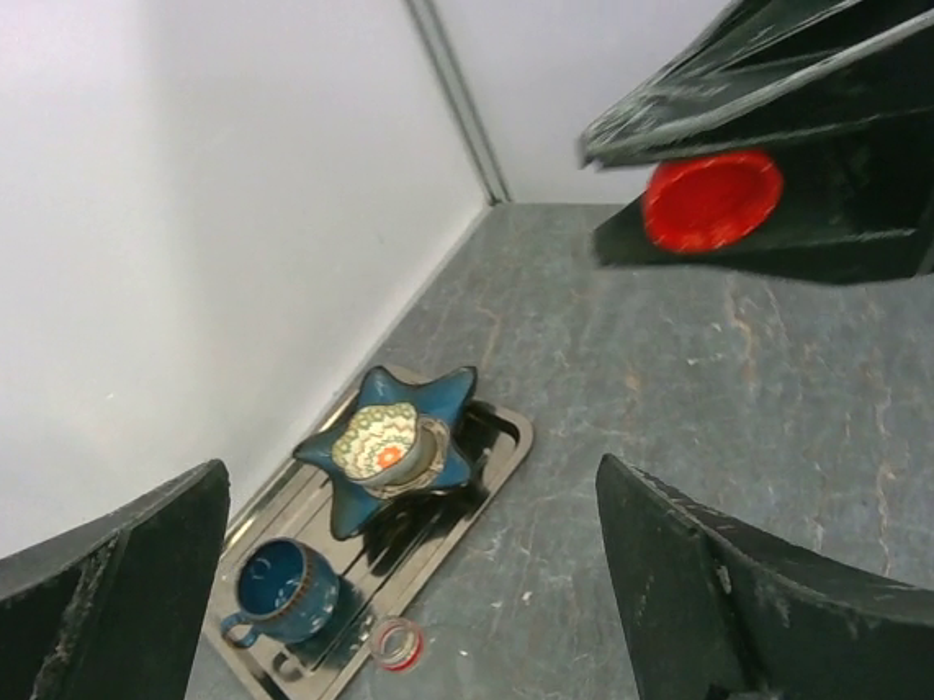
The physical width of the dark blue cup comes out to 8.9 cm.
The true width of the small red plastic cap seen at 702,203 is 3.3 cm.
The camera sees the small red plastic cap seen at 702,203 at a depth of 16.5 cm.
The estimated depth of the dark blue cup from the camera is 58.2 cm.
